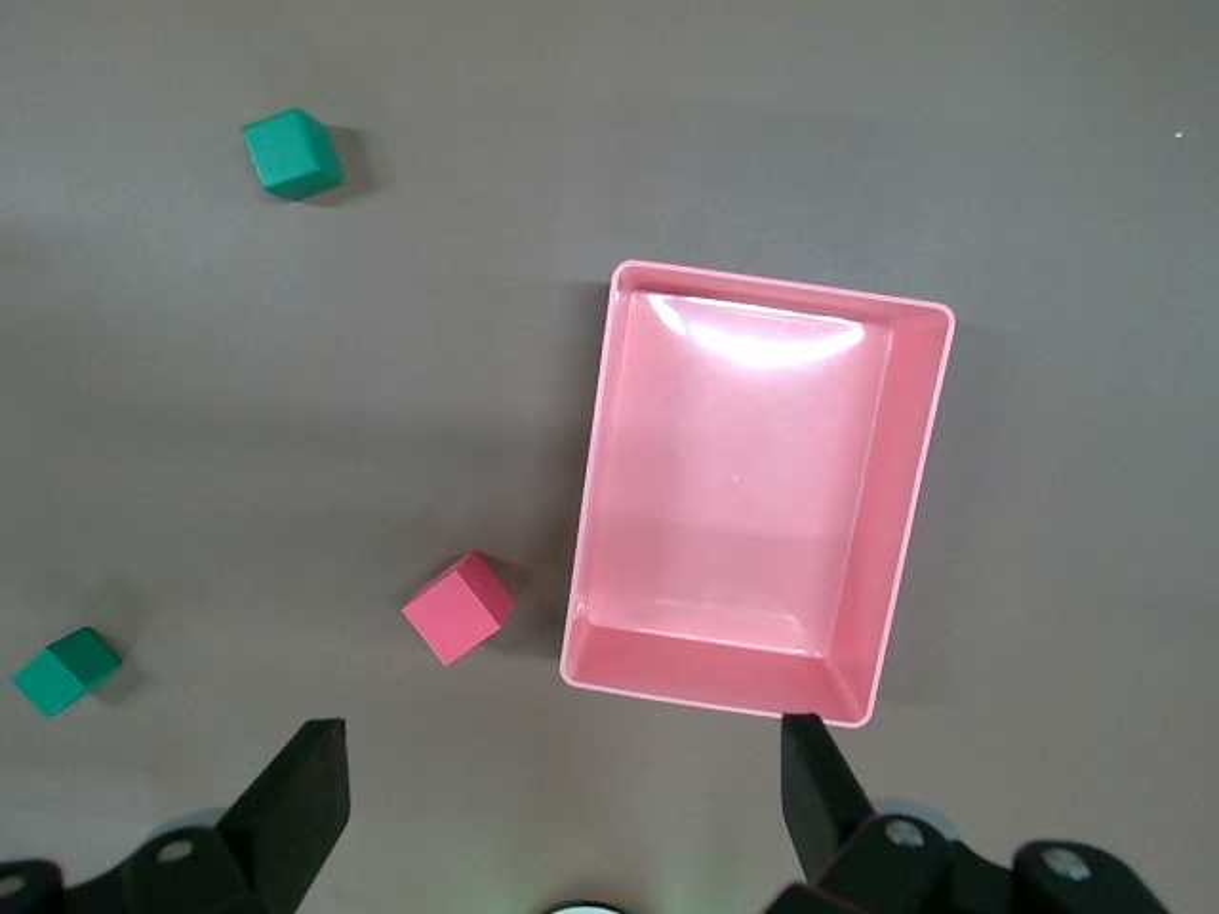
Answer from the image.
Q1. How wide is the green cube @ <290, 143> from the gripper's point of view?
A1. about 6.2 centimeters

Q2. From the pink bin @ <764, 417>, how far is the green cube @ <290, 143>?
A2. about 43.1 centimeters

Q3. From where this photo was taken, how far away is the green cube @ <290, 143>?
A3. about 55.9 centimeters

